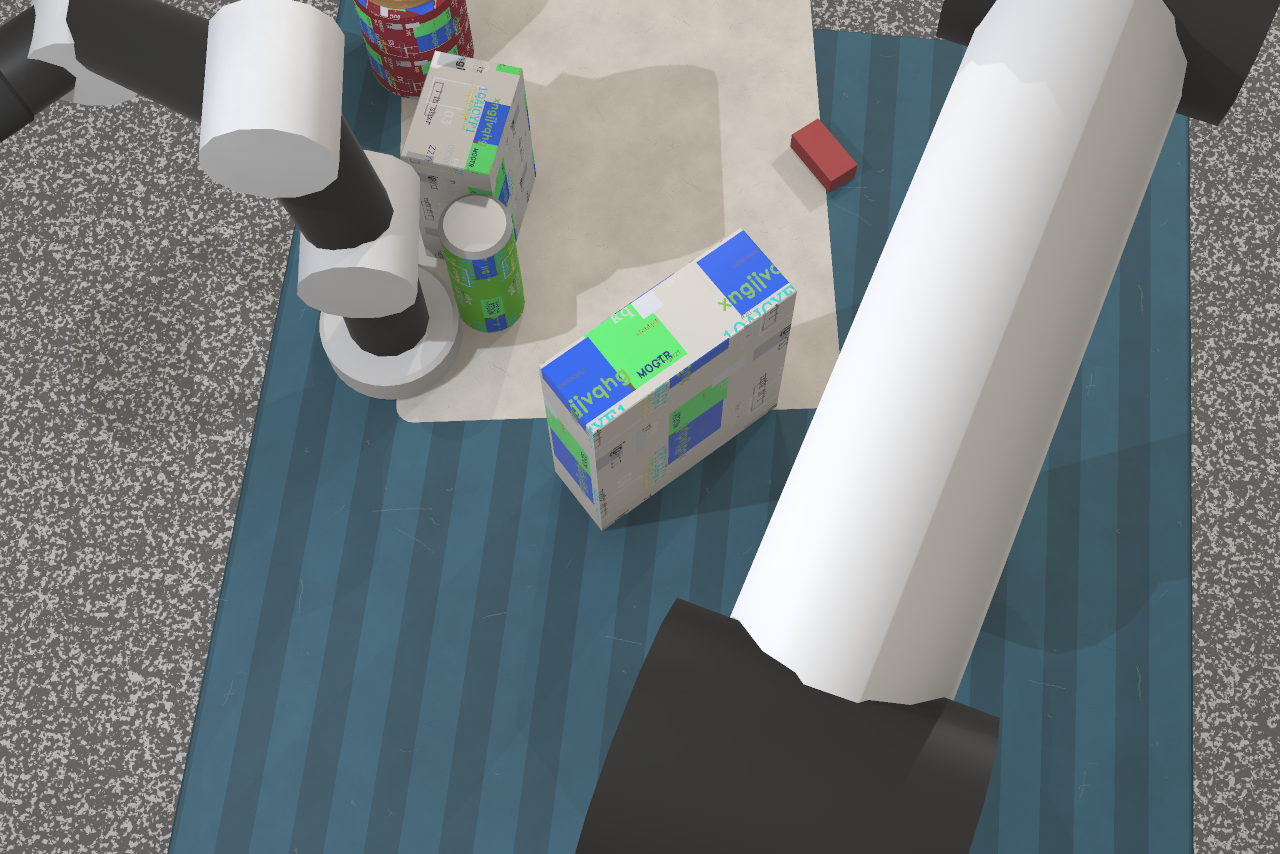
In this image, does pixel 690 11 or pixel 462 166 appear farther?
pixel 690 11

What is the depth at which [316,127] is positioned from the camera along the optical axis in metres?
0.987

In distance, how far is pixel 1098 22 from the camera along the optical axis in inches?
25.32

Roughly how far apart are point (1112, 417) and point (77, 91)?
0.798 m

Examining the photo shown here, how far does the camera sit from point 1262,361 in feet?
7.378

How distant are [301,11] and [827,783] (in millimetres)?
627

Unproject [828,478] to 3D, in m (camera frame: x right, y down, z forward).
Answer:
(0.066, 0.018, 0.607)

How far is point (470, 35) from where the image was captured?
55.25 inches

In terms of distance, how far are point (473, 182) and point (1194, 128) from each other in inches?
57.41

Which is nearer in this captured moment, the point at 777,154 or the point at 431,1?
the point at 431,1

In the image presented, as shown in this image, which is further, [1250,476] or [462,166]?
[1250,476]

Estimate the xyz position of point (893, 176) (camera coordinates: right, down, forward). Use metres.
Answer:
(0.204, -0.201, 1.393)

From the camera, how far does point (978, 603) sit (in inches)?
23.81

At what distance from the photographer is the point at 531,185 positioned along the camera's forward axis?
1.385 m

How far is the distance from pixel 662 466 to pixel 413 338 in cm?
21.2

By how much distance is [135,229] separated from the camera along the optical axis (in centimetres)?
233.1

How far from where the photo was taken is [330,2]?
2.459m

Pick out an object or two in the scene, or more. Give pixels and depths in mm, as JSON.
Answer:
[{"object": "box", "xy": [668, 377], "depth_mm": 1111}, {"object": "can", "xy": [482, 261], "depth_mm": 1228}]
